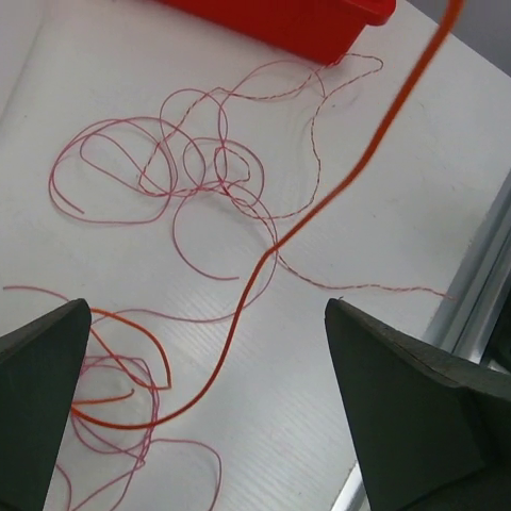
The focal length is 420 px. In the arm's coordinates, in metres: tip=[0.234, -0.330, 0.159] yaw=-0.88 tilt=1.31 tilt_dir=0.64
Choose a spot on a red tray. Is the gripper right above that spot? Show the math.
Red tray: at (315, 29)
Spot straight below the gripper: (167, 374)
Gap right in the image ~ 0.121 m
Gap up in the image ~ 0.313 m
Image right, in the arm's axes = (cos(yaw), sin(yaw)) = (cos(-0.88), sin(-0.88)) = (0.637, -0.771)
Image up, in the arm's axes = (-sin(yaw), cos(yaw)) = (0.771, 0.637)
Move = gap right * image right + gap up * image up = 0.121 * (0.637, -0.771) + 0.313 * (0.771, 0.637) = (0.318, 0.106) m
New position = tip + move = (0.234, -0.330) + (0.318, 0.106) = (0.552, -0.224) m
Distance to move = sqrt(0.318**2 + 0.106**2) = 0.335 m
Lined up (within 0.02 m)? 0.335 >= 0.02, so no
